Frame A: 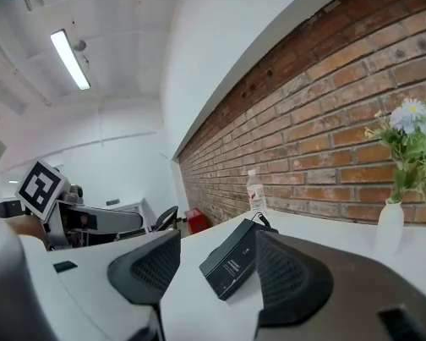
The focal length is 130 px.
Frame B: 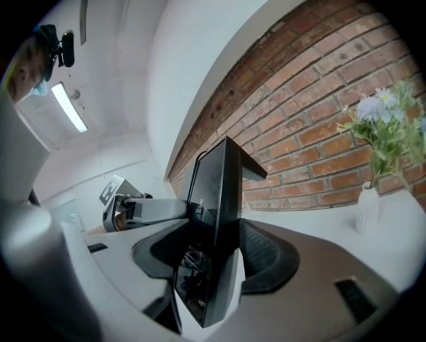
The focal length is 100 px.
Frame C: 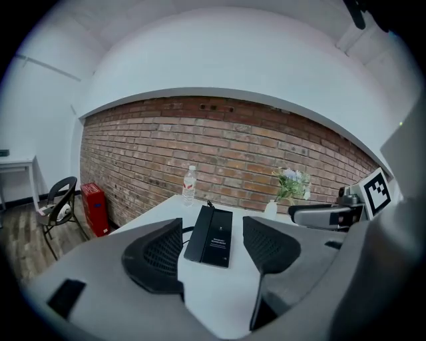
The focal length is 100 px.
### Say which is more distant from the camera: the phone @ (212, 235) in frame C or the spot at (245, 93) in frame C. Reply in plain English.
Farther: the spot at (245, 93) in frame C

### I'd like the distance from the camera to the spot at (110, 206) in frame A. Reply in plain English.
The spot at (110, 206) in frame A sits about 2.13 metres away.

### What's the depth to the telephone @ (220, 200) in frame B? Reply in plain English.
I'd say 0.09 metres.

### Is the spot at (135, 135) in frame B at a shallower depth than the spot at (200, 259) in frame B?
no

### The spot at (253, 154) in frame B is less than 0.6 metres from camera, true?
yes

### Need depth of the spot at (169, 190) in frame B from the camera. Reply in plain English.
I'd say 2.53 metres.

